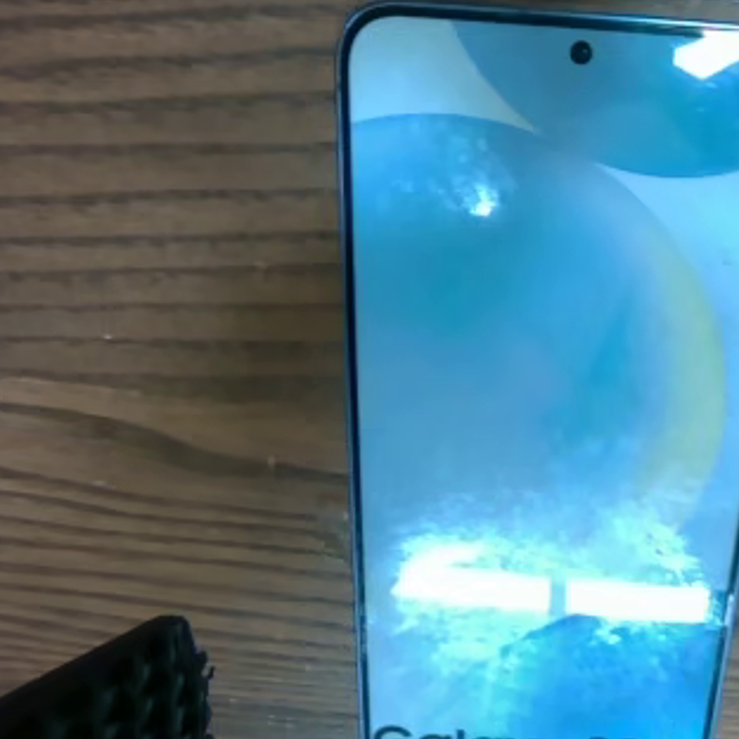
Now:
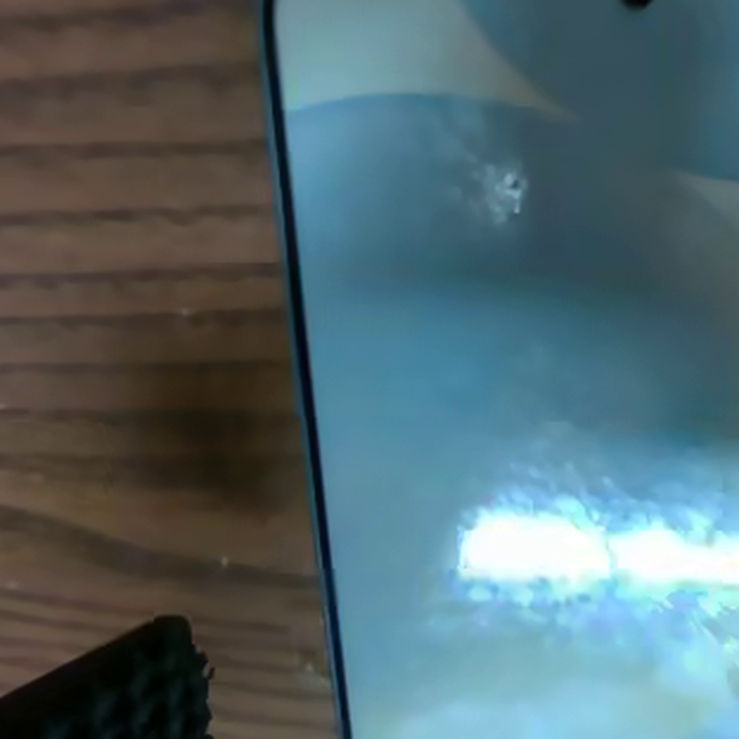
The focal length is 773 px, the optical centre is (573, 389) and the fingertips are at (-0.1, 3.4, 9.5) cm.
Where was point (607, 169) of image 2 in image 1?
[562, 166]
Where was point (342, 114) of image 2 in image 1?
[388, 127]
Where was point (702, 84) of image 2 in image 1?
[621, 113]
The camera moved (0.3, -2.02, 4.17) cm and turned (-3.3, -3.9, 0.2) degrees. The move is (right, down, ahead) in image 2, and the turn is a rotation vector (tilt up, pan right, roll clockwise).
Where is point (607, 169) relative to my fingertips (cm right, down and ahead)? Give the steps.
Same point in image 1: (562, 166)
Lens distortion: small
With the camera's turn undone = (562, 166) rotated by (3.3, 3.9, -0.2) degrees = (614, 117)
Parallax in y = 117 − 169 = -52 px
Pixels from centre = 117 − 389 = -272 px
Depth = (focal length × move down − pixels from centre × move ahead) ÷ parallax = (773 × (-2.02) − (-272) × 4.17) ÷ (-52) = (-1561.46 − (-1134.24)) ÷ (-52) = -427.22 ÷ (-52) = 8.2 cm
Right of the camera = (x − centre x) × depth ÷ focal length = (607 − 573) × 8.2 ÷ 773 = 0.4 cm
Down from the camera = (y − centre y) × depth ÷ focal length = (169 − 389) × 8.2 ÷ 773 = -2.3 cm
Offset = (right, down, depth) − fingertips = (0.4, -2.3, 8.2) − (-0.1, 3.4, 9.5) = (0.5, -5.7, -1.3) cm
Between the fingers? no
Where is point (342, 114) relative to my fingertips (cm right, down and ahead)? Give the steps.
Same point in image 1: (388, 127)
Lens distortion: small
With the camera's turn undone = (388, 127) rotated by (3.3, 3.9, -0.2) degrees = (439, 81)
Parallax in x = 439 − 342 = 97 px
Pixels from centre = 439 − 573 = -134 px
Depth = (focal length × move right − pixels from centre × move ahead) ÷ parallax = (773 × 0.3 − (-134) × 4.17) ÷ 97 = (231.9 − (-558.78)) ÷ 97 = 790.68 ÷ 97 = 8.2 cm
Right of the camera = (x − centre x) × depth ÷ focal length = (342 − 573) × 8.2 ÷ 773 = -2.5 cm
Down from the camera = (y − centre y) × depth ÷ focal length = (114 − 389) × 8.2 ÷ 773 = -2.9 cm
Offset = (right, down, depth) − fingertips = (-2.5, -2.9, 8.2) − (-0.1, 3.4, 9.5) = (-2.4, -6.3, -1.3) cm
Between the fingers? no
